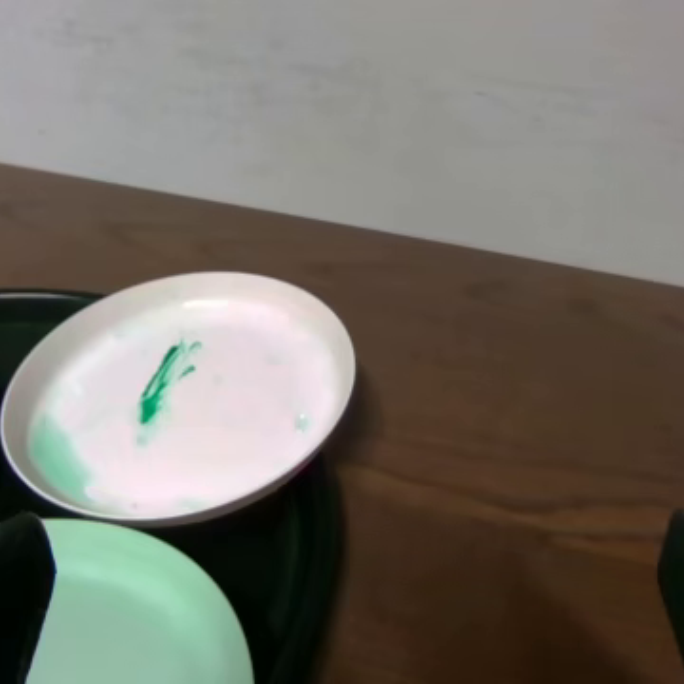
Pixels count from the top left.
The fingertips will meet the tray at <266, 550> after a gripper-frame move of 1.4 inches left, 5.1 inches down and 5.6 inches forward.
